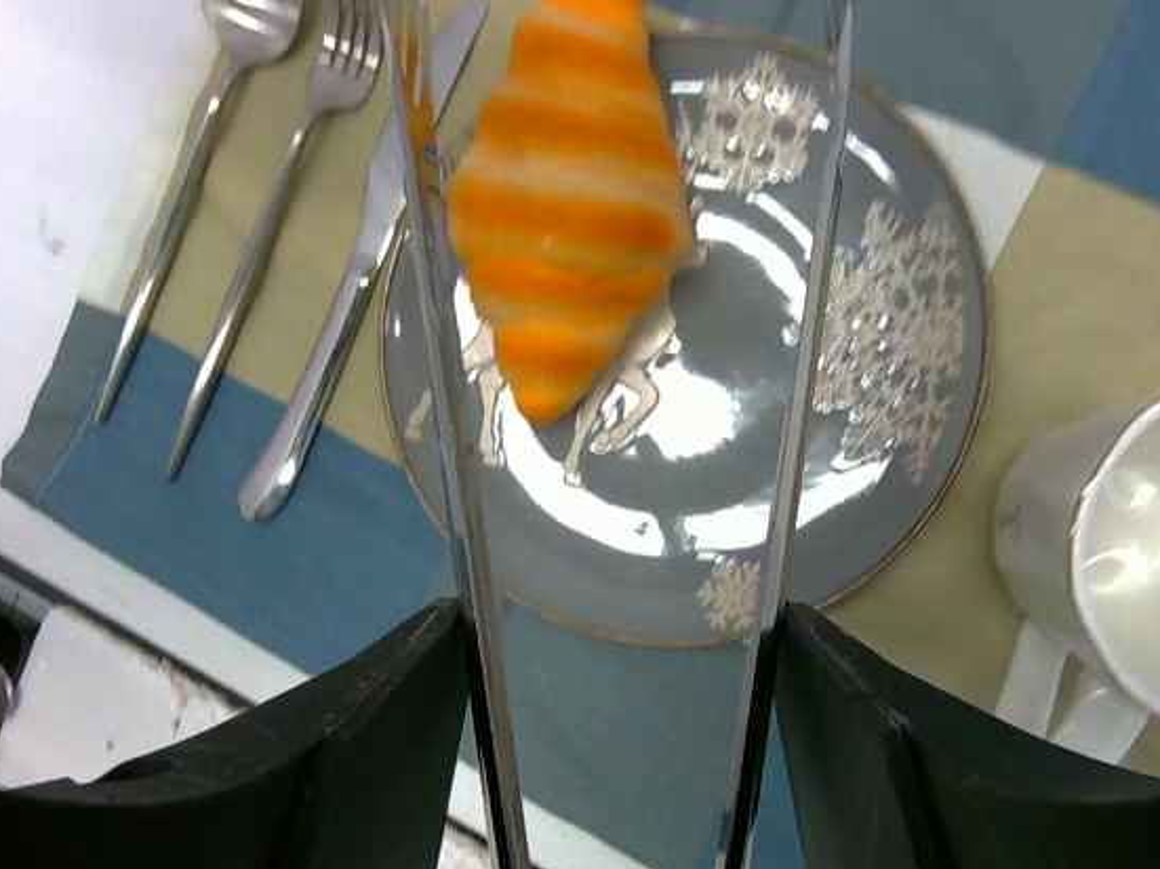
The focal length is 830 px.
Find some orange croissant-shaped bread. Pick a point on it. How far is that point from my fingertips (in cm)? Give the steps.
Where the fingertips would meet: at (618, 618), depth ≈ 14.9 cm
Orange croissant-shaped bread: at (567, 194), depth ≈ 25.3 cm
Ahead = object depth − fingertip depth = 25.3 − 14.9 = 10.4 cm
Right of the fingertips ≈ -1.5 cm
Down from the fingertips ≈ -11.5 cm
Distance = √(ahead² + right² + down²) = √(10.4² + (-1.5)² + (-11.5)²) = 15.6 cm
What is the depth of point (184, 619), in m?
0.354
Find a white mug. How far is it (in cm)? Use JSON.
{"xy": [1146, 520], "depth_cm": 27.3}
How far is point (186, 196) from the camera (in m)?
0.342
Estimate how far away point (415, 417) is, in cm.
31.0
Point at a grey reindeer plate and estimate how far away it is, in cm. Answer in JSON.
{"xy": [628, 510], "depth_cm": 30.5}
